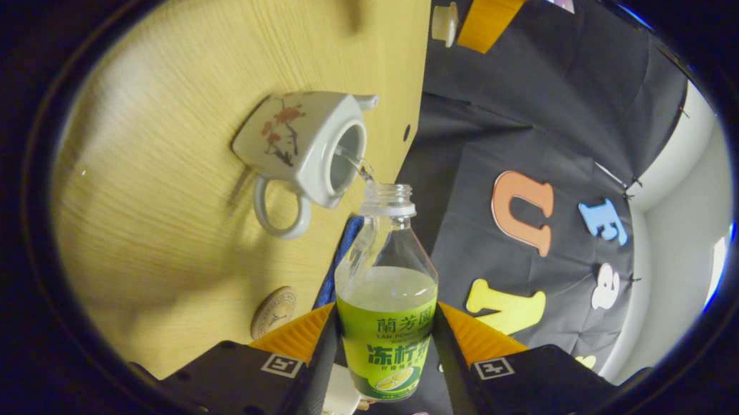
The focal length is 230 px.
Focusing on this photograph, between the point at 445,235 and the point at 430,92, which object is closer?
the point at 445,235

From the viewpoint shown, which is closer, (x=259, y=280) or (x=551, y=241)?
(x=259, y=280)

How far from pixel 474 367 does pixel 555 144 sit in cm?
140.3

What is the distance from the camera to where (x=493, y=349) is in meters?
0.072

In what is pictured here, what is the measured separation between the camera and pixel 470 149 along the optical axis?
0.856 metres

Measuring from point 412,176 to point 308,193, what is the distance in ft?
2.320

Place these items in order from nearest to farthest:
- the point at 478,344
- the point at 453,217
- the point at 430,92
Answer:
the point at 478,344, the point at 453,217, the point at 430,92

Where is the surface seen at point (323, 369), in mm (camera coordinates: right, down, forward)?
(-23, 84, 78)

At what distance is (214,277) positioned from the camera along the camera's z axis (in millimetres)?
124

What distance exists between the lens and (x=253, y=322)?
16.9cm

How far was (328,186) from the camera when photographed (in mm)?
112

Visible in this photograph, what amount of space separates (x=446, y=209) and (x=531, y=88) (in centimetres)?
81.5

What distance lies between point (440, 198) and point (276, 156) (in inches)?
27.45

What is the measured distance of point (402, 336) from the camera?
10.4 cm

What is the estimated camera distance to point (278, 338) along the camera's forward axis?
0.089 meters

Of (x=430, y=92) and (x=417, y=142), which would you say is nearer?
(x=417, y=142)

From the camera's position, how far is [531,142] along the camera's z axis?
91.4cm

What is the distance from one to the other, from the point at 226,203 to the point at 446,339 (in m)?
0.155

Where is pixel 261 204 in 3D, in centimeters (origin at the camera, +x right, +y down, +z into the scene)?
(-5.9, -0.2, 11.6)

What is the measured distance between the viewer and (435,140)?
2.860 feet

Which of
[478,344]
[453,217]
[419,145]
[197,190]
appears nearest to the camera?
[478,344]

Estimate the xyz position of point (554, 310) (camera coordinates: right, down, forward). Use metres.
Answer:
(0.653, 0.429, 0.538)

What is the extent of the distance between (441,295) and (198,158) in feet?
2.132
